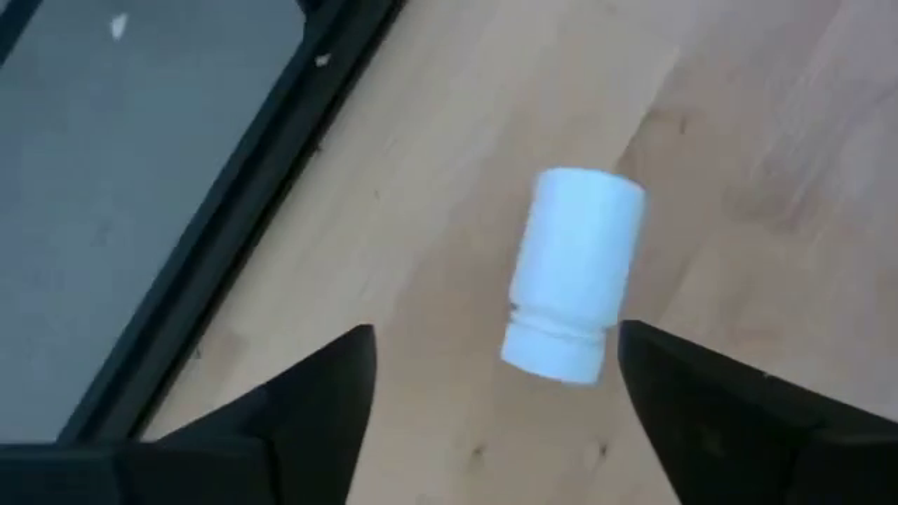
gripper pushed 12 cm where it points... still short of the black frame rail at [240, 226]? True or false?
False.
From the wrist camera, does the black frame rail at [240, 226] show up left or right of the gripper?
Going by the photo, left.
